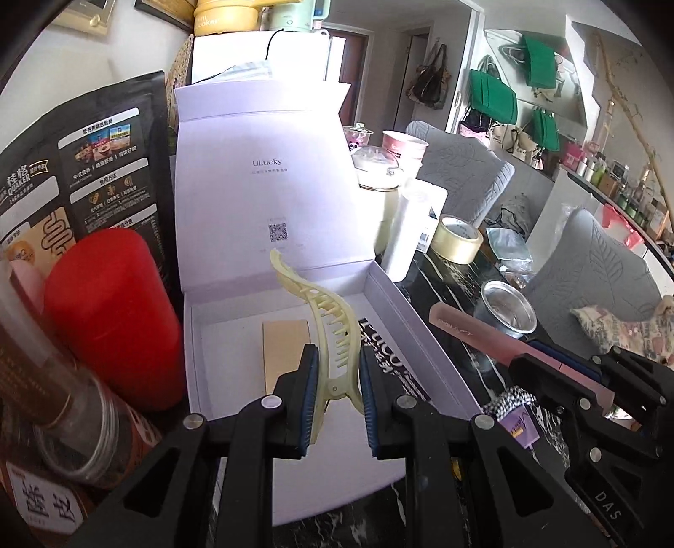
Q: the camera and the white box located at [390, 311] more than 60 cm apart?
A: No
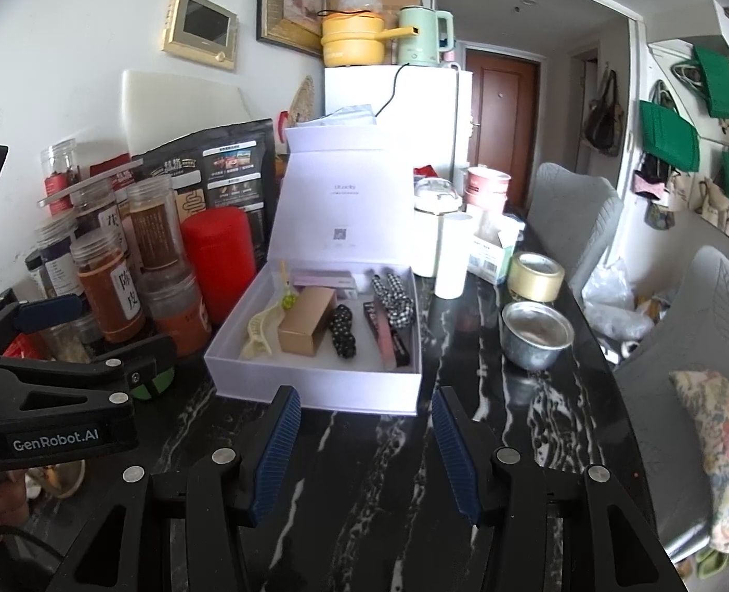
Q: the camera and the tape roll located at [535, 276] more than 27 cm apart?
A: Yes
